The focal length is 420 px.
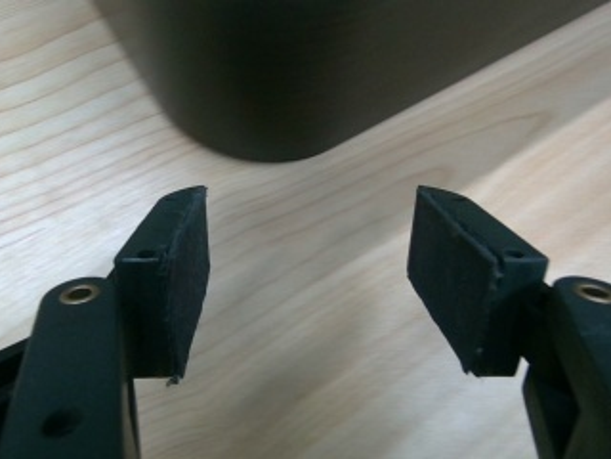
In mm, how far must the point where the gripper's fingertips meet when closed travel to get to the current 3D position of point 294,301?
29

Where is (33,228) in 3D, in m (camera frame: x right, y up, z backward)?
(-0.081, 0.000, -0.118)

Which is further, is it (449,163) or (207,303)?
(449,163)

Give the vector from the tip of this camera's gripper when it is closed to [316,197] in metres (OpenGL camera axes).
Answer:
(0.004, 0.006, -0.026)

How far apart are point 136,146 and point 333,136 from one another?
6.4 cm

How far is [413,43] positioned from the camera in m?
0.111

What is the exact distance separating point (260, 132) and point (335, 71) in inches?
1.11

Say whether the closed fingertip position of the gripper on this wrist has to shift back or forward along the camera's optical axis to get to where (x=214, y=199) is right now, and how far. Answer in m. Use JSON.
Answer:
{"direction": "forward", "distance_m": 0.021}

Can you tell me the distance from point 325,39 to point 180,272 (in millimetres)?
58

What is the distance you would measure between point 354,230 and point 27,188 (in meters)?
0.102

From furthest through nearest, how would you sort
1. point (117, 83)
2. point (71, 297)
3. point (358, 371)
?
point (117, 83) → point (358, 371) → point (71, 297)

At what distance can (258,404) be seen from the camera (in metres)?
0.109

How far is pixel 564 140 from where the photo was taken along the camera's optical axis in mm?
157

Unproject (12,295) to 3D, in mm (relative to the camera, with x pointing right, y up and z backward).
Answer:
(-82, -18, -111)

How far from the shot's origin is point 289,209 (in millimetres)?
132

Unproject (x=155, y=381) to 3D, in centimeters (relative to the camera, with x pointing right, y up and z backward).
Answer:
(-4.0, -4.0, -10.8)

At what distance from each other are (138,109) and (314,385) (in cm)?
10.5

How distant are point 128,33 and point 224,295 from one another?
8.5 cm

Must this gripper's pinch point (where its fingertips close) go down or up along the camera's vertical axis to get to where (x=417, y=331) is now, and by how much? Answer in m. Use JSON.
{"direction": "down", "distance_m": 0.034}

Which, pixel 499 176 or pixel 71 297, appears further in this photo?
pixel 499 176

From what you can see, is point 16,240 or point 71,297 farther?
point 16,240

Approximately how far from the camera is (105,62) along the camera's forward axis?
143 mm

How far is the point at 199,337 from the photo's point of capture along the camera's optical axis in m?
0.113

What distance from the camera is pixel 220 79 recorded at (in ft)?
0.330

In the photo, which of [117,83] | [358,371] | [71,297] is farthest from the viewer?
[117,83]

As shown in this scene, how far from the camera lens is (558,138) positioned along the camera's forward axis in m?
0.157

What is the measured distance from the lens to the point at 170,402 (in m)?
0.106
